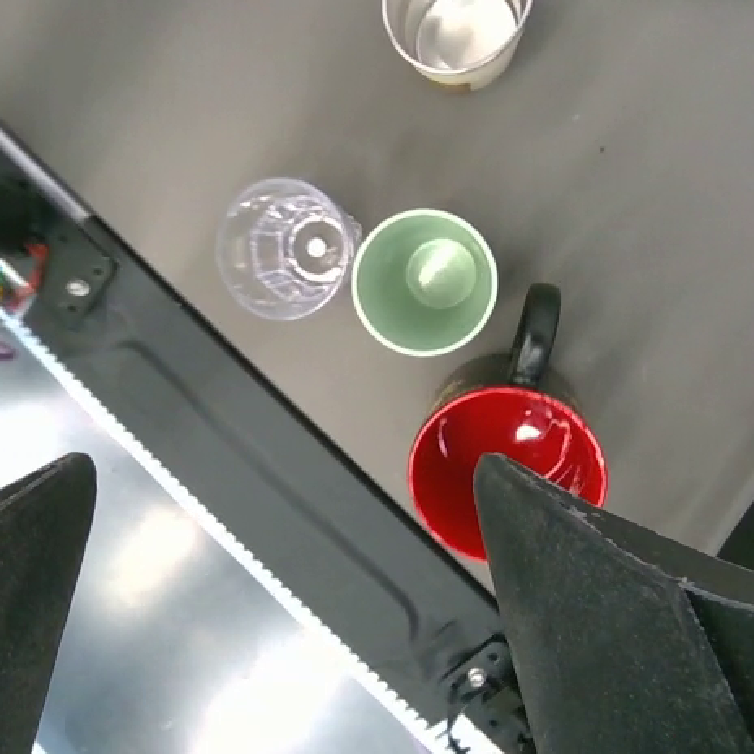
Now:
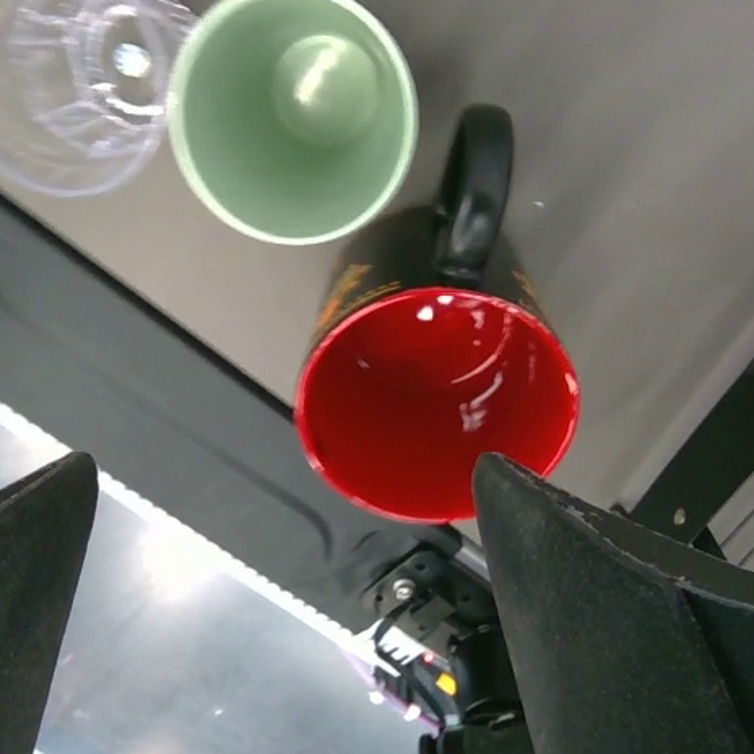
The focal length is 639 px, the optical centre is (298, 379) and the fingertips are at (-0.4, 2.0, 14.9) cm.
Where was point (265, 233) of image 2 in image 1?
[397, 345]
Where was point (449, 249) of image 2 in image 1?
[517, 367]
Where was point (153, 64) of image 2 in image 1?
[329, 250]
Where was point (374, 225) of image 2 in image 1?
[469, 364]
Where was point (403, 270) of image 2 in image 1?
[486, 381]
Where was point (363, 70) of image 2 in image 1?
[466, 264]
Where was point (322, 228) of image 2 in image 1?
[435, 346]
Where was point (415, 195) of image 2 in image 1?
[499, 346]
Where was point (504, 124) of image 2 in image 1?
[554, 293]
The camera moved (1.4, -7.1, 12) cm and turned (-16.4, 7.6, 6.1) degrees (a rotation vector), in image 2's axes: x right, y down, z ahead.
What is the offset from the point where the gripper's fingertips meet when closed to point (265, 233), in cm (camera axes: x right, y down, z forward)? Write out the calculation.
Match in image 1: (397, 345)
Lens distortion: small
Without the rotation = (397, 345) rotated by (16.4, -7.6, -6.1) degrees = (300, 149)
Disparity in y = 149 - 233 = -84 px
Pixels from centre = 149 - 379 = -230 px
Depth = (focal length * move down - pixels from centre * move ahead) / disparity = (639 * (-7.1) - (-230) * 12) / (-84) = (-4536.9 - (-2760)) / (-84) = -1776.9 / (-84) = 21.2 cm
Right of the camera = (x - centre x) * depth / focal length = (265 - 298) * 21.2 / 639 = -1.1 cm
Down from the camera = (y - centre y) * depth / focal length = (233 - 379) * 21.2 / 639 = -4.8 cm
From the fingertips = (right, down, depth) - fingertips = (-1.1, -4.8, 21.2) - (-0.4, 2.0, 14.9) = (-0.7, -6.8, 6.3) cm
Between the fingers? no
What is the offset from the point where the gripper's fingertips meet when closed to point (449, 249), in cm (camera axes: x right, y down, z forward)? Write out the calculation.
Match in image 1: (517, 367)
Lens distortion: small
Without the rotation = (517, 367) rotated by (16.4, -7.6, -6.1) degrees = (422, 162)
Disparity in y = 162 - 249 = -87 px
Pixels from centre = 162 - 379 = -217 px
Depth = (focal length * move down - pixels from centre * move ahead) / disparity = (639 * (-7.1) - (-217) * 12) / (-87) = (-4536.9 - (-2604)) / (-87) = -1932.9 / (-87) = 22.2 cm
Right of the camera = (x - centre x) * depth / focal length = (449 - 298) * 22.2 / 639 = 5.2 cm
Down from the camera = (y - centre y) * depth / focal length = (249 - 379) * 22.2 / 639 = -4.5 cm
From the fingertips = (right, down, depth) - fingertips = (5.2, -4.5, 22.2) - (-0.4, 2.0, 14.9) = (5.6, -6.5, 7.3) cm
Between the fingers? no
